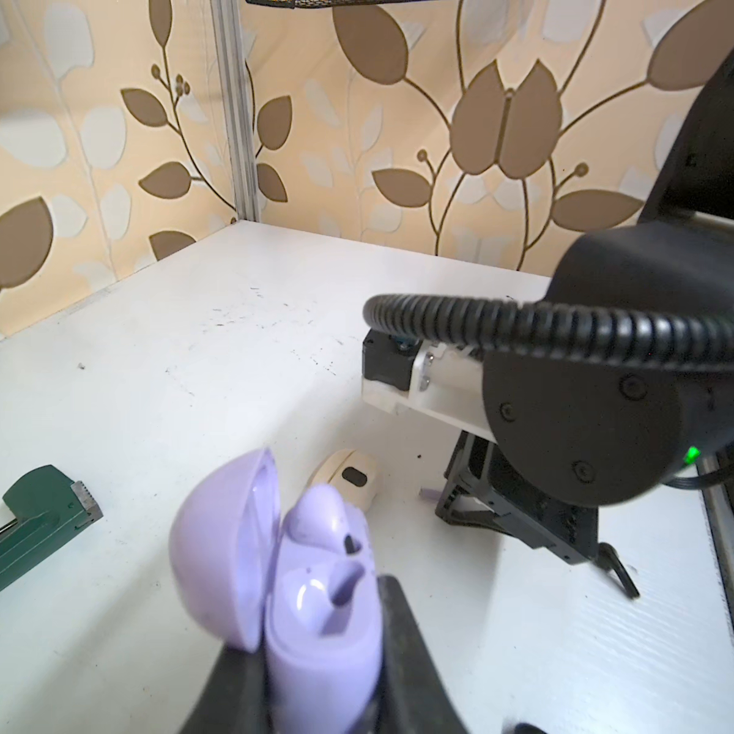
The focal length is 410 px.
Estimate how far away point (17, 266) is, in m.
0.509
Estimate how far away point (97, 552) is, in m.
0.278
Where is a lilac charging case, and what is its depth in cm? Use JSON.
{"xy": [259, 582], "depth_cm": 7.4}
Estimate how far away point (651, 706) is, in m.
0.209
